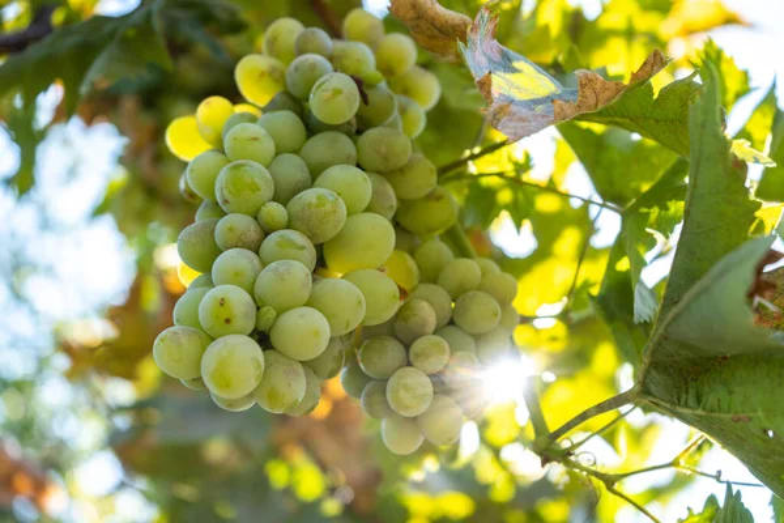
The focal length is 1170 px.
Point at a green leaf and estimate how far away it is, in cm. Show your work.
Location: (710, 199)
Opposite edges: (670, 309), (712, 66)
Size in the image = sqrt((712 - 670)^2 + (309 - 66)^2) = 247 px
Physical size: about 6.6 cm
Depth = focal length * physical size / size in the image = 1170 * 6.6 / 247 = 31.3 cm
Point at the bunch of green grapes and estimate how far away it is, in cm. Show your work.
Location: (329, 241)
Opposite edges: (275, 25), (392, 449)
Size in the image = sqrt((392 - 275)^2 + (449 - 25)^2) = 440 px
Physical size: about 13.7 cm
Depth = focal length * physical size / size in the image = 1170 * 13.7 / 440 = 36.4 cm
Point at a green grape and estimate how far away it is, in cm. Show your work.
Location: (359, 243)
Opposite edges: (327, 263), (391, 226)
Size in the image = sqrt((391 - 327)^2 + (263 - 226)^2) = 74 px
Physical size: about 2.2 cm
Depth = focal length * physical size / size in the image = 1170 * 2.2 / 74 = 34.8 cm
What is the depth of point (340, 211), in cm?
34.5
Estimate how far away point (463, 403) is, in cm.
37.1
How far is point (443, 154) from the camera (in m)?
0.48
